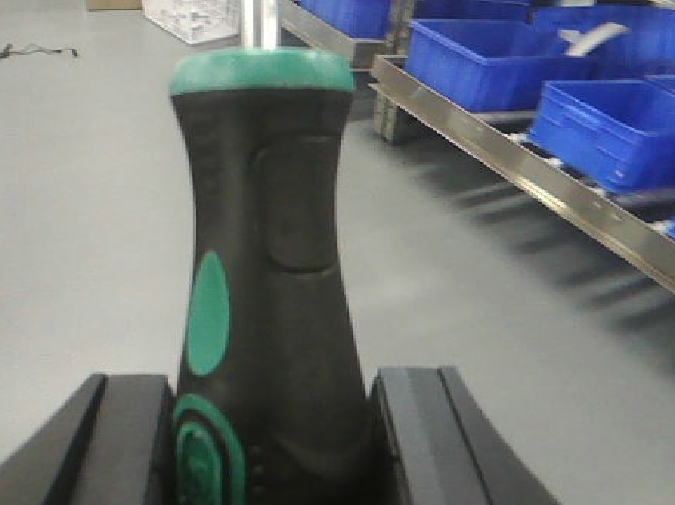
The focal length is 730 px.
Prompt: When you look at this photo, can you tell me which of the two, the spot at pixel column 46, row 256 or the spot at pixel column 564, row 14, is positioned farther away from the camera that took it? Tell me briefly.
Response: Looks like the spot at pixel column 564, row 14.

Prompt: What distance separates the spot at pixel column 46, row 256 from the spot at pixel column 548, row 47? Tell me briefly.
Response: Roughly 1.61m.

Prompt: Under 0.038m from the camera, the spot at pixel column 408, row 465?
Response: nope

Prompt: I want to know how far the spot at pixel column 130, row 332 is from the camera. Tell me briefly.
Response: Roughly 1.68m from the viewpoint.

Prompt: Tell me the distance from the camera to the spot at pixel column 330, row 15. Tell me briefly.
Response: Roughly 2.44m from the viewpoint.

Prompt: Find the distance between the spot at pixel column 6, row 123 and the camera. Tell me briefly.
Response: 2.43m from the camera.

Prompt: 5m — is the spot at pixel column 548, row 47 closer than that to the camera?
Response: yep

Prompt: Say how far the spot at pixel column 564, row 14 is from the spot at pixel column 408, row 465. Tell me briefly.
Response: About 2.43m apart.

